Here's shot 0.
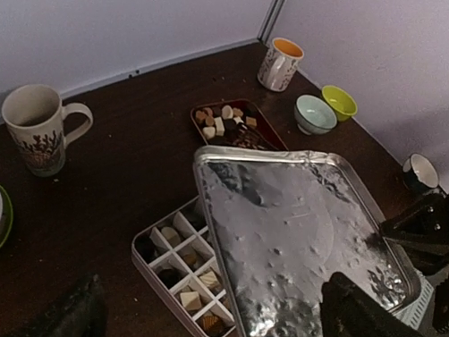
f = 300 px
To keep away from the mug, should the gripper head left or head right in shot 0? right
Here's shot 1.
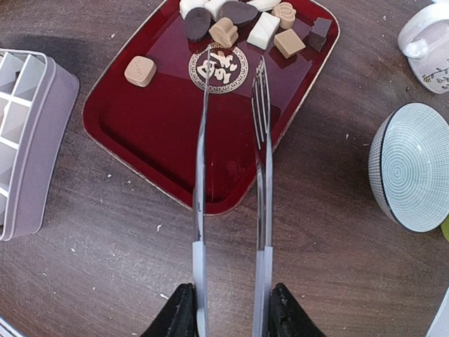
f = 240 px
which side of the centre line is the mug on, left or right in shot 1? right
